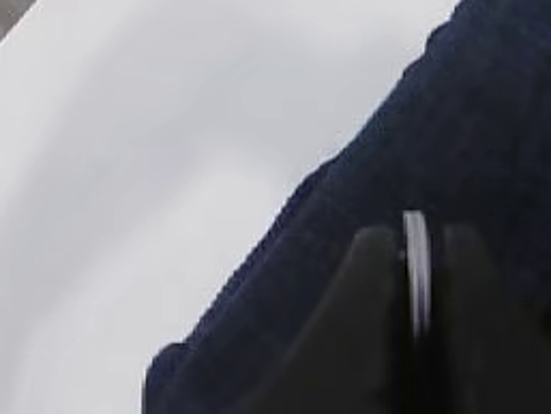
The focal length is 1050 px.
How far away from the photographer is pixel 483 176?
0.188 meters

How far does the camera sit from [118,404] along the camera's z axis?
555 millimetres

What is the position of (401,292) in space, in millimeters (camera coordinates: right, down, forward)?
(12, 8, 100)

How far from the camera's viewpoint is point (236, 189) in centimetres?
57.6

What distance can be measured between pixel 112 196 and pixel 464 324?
1.894 ft

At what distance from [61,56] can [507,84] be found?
654 mm

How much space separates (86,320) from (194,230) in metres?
0.081

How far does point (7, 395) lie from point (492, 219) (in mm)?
490

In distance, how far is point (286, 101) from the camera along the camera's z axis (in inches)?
23.00

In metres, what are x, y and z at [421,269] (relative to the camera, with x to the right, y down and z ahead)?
(0.014, 0.006, 0.104)

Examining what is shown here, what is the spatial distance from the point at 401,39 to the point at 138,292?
196 millimetres

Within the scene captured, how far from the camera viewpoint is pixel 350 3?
58.8 cm

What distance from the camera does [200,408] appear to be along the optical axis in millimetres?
193

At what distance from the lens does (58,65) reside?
80.2 cm

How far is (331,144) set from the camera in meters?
0.540

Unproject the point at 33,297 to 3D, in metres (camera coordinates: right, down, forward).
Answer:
(-0.141, 0.051, 0.663)

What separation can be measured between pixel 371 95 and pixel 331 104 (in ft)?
0.094

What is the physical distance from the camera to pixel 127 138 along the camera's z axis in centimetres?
68.2
